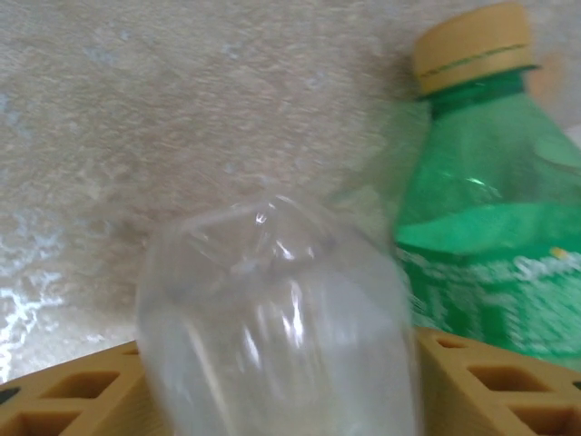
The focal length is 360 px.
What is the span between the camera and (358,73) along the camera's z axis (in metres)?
0.11

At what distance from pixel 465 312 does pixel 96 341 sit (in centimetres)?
10.4

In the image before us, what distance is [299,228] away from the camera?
0.372 ft

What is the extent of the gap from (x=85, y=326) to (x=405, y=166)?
11.4cm

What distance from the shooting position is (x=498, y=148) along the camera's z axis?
0.09 meters

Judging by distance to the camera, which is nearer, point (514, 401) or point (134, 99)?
point (514, 401)

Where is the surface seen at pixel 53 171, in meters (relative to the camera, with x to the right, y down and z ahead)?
(-0.059, -0.011, 0.089)

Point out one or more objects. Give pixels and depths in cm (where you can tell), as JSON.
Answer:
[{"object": "green bottle", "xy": [481, 227], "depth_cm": 9.0}, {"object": "clear bottle", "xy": [272, 318]}]

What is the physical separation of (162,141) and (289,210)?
42 millimetres

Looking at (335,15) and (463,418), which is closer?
(463,418)

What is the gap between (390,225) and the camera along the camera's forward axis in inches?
5.10

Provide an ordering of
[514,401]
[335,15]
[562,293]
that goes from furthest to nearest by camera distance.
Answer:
[335,15] → [562,293] → [514,401]

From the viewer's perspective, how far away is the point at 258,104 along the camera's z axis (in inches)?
4.04

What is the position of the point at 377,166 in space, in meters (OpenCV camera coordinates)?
(0.031, -0.017, 0.121)

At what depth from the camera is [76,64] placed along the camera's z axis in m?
0.09

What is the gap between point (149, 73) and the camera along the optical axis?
0.09m

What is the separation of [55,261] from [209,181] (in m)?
0.05

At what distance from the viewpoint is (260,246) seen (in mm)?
108
